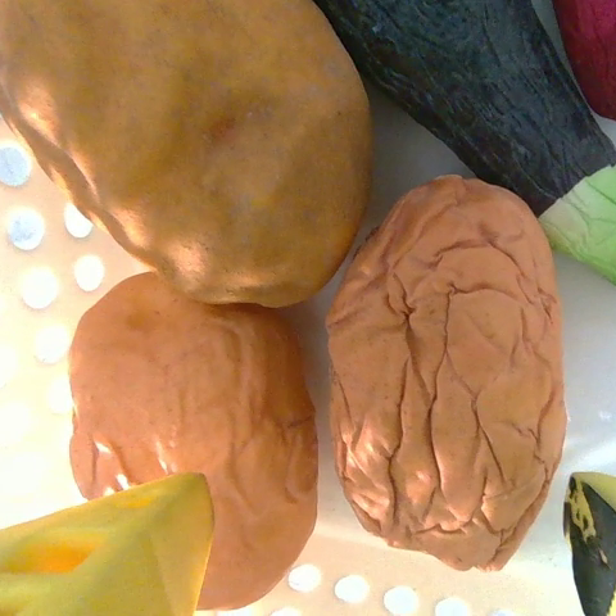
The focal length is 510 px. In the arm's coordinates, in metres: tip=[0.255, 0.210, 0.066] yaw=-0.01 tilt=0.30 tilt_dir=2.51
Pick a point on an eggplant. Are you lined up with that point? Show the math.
Eggplant: pixel (475, 69)
Where the gripper would land: (392, 484)
Offset right in the image ~ 0.011 m
Offset up in the image ~ 0.076 m
Image right, in the arm's axes = (cos(yaw), sin(yaw)) = (cos(-0.01), sin(-0.01)) = (1.000, -0.010)
Image up, in the arm's axes = (-sin(yaw), cos(yaw)) = (0.010, 1.000)
Move = offset right * image right + offset up * image up = 0.011 * (1.000, -0.010) + 0.076 * (0.010, 1.000) = (0.012, 0.076) m
Goal = tip + move = (0.255, 0.210) + (0.012, 0.076) = (0.267, 0.286) m
Distance to move = sqrt(0.012**2 + 0.076**2) = 0.077 m
Lined up (within 0.02 m)? 0.077 >= 0.02, so no
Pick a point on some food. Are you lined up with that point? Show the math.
Food: pixel (445, 313)
Where the gripper would land: (392, 484)
Offset right in the image ~ 0.010 m
Offset up in the image ~ 0.035 m
Image right, in the arm's axes = (cos(yaw), sin(yaw)) = (cos(-0.01), sin(-0.01)) = (1.000, -0.010)
Image up, in the arm's axes = (-sin(yaw), cos(yaw)) = (0.010, 1.000)
Move = offset right * image right + offset up * image up = 0.010 * (1.000, -0.010) + 0.035 * (0.010, 1.000) = (0.010, 0.035) m
Goal = tip + move = (0.255, 0.210) + (0.010, 0.035) = (0.265, 0.245) m
Distance to move = sqrt(0.010**2 + 0.035**2) = 0.036 m
Lined up (within 0.02 m)? 0.036 >= 0.02, so no
